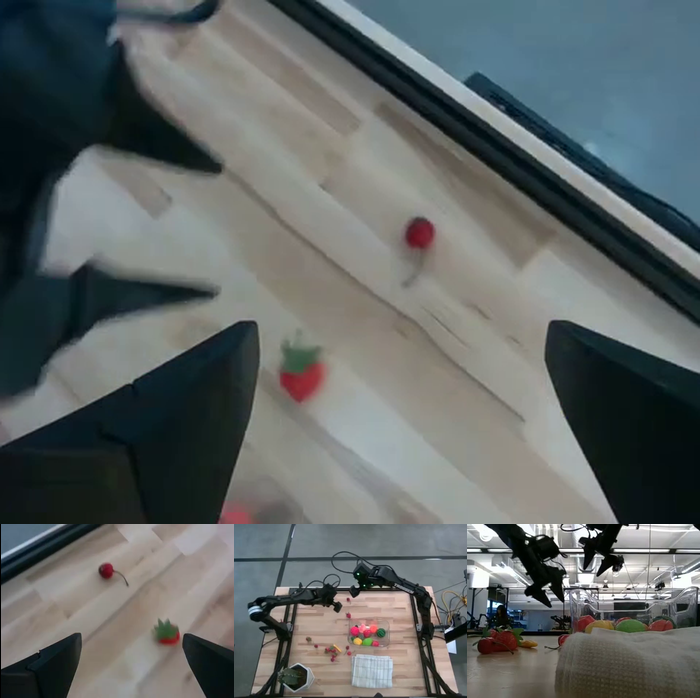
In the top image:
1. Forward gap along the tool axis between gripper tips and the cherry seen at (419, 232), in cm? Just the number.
23.9
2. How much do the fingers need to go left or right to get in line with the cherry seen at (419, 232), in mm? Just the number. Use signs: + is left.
-24
